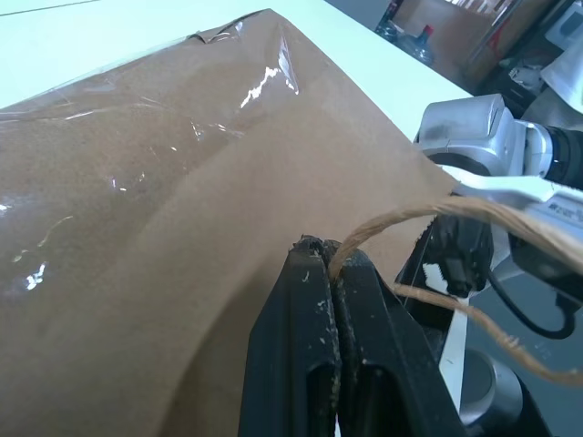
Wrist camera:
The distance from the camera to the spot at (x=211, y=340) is 89 mm.
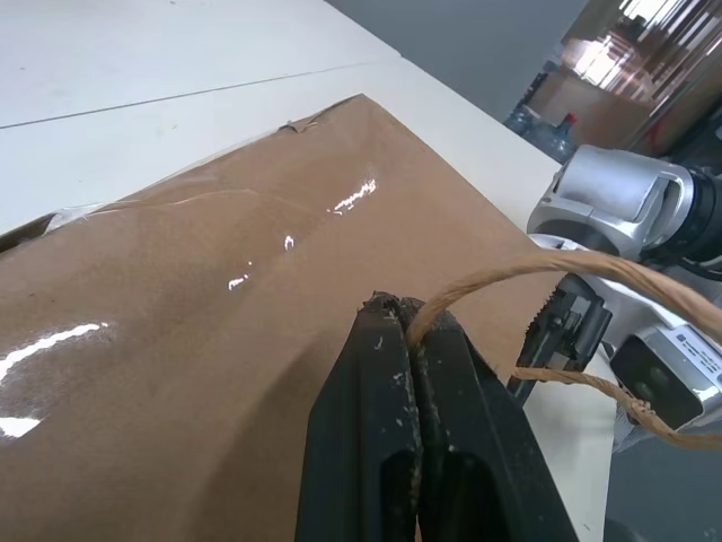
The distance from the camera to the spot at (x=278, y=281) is 122 mm.
